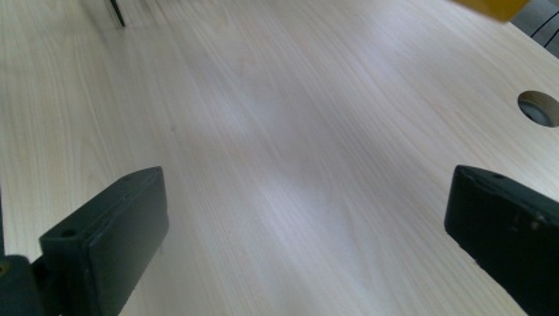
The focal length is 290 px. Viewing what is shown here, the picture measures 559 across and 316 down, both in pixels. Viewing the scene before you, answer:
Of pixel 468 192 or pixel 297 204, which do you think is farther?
pixel 297 204

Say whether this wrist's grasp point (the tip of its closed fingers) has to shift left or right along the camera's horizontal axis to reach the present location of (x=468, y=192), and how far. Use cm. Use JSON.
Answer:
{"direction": "right", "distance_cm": 4.4}

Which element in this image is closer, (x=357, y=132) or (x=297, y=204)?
(x=297, y=204)

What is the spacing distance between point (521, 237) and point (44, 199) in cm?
30.8

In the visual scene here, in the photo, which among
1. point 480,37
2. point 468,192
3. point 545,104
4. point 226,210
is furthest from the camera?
point 480,37

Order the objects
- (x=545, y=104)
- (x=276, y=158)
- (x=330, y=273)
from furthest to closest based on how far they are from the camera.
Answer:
(x=545, y=104), (x=276, y=158), (x=330, y=273)

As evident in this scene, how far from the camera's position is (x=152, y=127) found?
0.911 ft

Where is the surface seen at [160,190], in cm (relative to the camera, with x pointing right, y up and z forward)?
(-3.6, -1.0, 8.6)

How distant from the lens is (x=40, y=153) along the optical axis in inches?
10.24

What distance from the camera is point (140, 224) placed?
0.246 ft

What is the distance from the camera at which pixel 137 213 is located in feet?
0.241

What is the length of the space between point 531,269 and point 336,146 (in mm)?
214

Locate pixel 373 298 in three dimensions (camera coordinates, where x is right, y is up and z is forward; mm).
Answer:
(71, -106, 214)

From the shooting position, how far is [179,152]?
0.873 ft

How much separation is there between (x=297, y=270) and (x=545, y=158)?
0.266 m

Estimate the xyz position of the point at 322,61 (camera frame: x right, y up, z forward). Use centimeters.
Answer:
(5.0, 11.1, 32.9)

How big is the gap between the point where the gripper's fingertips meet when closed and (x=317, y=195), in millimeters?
144

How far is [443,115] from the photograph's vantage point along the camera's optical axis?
11.74 inches

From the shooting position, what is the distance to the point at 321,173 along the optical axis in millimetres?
262

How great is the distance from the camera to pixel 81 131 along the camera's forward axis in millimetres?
272

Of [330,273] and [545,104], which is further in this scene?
[545,104]

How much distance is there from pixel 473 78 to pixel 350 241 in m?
0.246

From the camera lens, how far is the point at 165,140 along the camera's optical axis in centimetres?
27.1

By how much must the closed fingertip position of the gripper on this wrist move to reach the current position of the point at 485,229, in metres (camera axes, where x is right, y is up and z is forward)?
(0.046, -0.012, -0.037)

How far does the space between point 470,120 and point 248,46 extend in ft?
0.835

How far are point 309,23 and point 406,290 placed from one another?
1.023ft

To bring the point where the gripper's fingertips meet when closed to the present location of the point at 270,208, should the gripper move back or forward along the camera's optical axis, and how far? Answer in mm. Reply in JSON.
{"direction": "forward", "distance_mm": 132}
